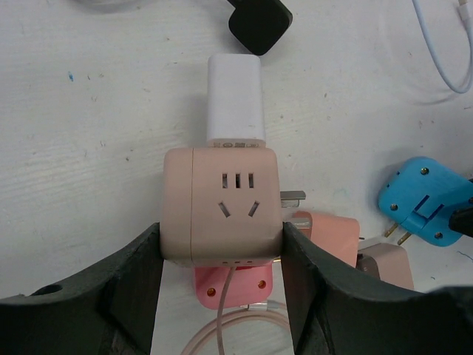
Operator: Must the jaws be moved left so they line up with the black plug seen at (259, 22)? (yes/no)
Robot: No
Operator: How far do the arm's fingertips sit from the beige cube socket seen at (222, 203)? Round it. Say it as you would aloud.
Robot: Two centimetres
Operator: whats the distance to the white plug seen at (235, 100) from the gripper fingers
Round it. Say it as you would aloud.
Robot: Seven centimetres
